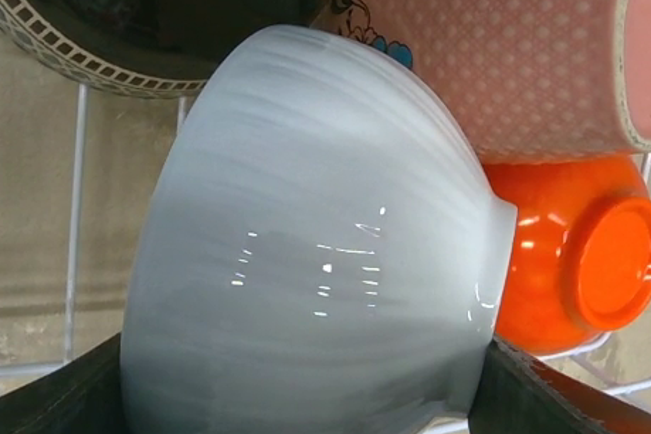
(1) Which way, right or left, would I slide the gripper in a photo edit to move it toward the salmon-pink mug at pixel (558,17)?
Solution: right
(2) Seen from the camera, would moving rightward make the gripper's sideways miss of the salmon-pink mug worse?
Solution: no
